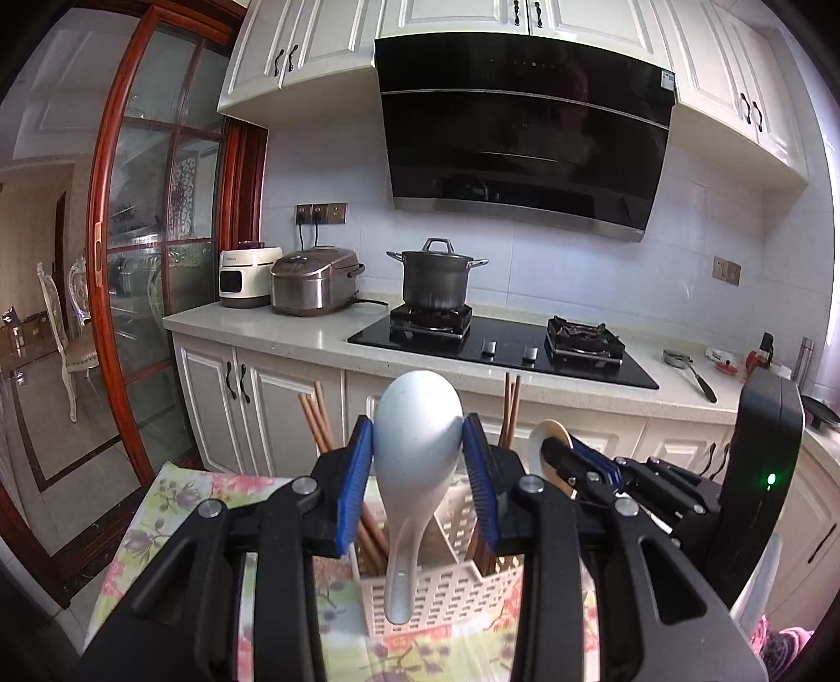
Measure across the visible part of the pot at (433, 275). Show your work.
Real size ≈ 25.9 cm
Edge pixels: (403, 285), (487, 259)
Apparent size = sqrt((487 - 403)^2 + (285 - 259)^2) = 88 px
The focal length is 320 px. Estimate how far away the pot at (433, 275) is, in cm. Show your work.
Depth = focal length * real size / apparent size = 320 * 25.9 / 88 = 94.2 cm
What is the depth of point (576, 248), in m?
1.06
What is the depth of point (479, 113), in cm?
77.5
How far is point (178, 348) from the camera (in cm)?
94.8
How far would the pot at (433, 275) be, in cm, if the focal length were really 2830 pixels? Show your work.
Depth = focal length * real size / apparent size = 2830 * 25.9 / 88 = 832.9 cm
